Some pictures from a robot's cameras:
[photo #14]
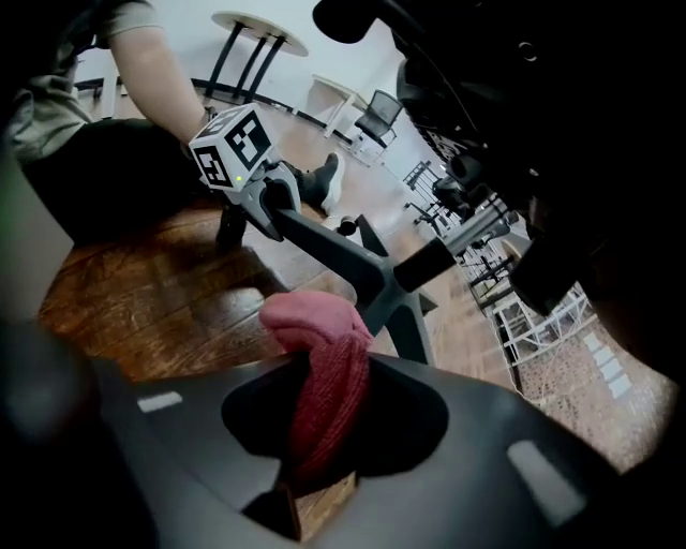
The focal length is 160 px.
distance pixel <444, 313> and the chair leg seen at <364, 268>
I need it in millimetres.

806 mm.

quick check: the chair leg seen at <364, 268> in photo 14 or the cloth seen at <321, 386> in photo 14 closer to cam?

The cloth.

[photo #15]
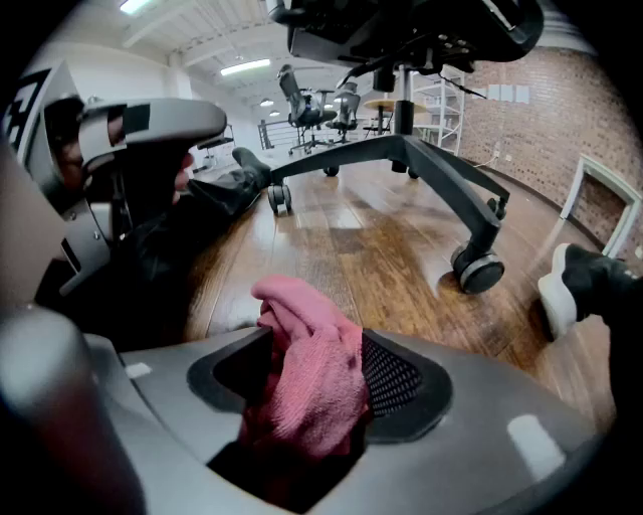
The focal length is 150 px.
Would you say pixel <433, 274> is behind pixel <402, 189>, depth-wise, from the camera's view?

No.

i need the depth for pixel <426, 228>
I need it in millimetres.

260 mm.

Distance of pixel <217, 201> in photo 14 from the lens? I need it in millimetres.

321 mm.

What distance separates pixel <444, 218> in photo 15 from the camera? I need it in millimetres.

289 mm.

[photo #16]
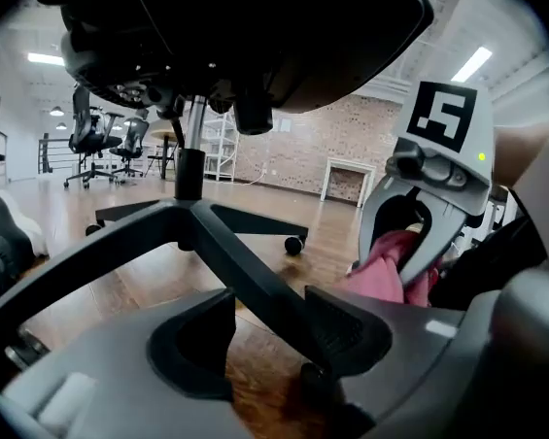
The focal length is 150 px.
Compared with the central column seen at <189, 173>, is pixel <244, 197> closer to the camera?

No.

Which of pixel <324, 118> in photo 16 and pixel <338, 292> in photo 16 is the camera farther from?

Pixel <324, 118> in photo 16.

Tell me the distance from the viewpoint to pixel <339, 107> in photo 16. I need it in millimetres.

2583 mm.

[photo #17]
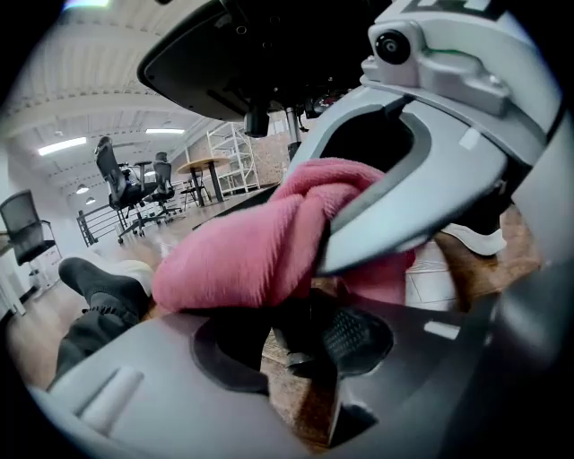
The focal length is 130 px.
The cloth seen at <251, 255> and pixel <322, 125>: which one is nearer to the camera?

The cloth seen at <251, 255>.

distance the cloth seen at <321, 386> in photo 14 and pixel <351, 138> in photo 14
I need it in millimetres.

4147 mm.

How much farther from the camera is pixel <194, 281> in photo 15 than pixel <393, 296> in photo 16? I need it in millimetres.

107 mm.

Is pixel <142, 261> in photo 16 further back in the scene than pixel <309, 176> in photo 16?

No.

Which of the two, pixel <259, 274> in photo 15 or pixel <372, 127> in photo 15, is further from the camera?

Pixel <372, 127> in photo 15.

